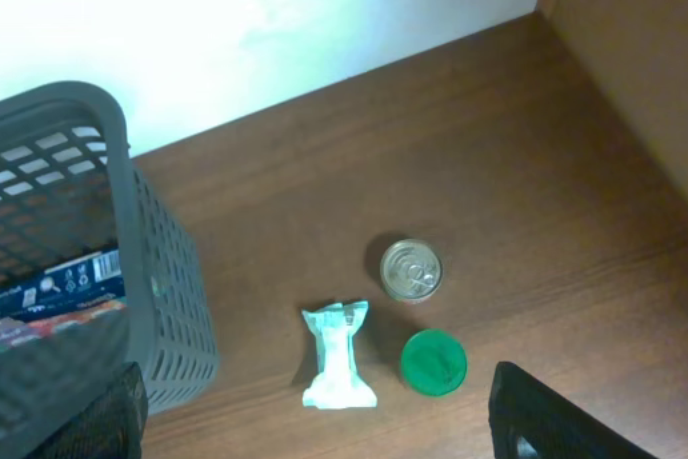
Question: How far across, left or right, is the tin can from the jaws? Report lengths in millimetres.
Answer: right by 108 mm

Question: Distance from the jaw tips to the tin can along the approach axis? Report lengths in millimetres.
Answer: 390 mm

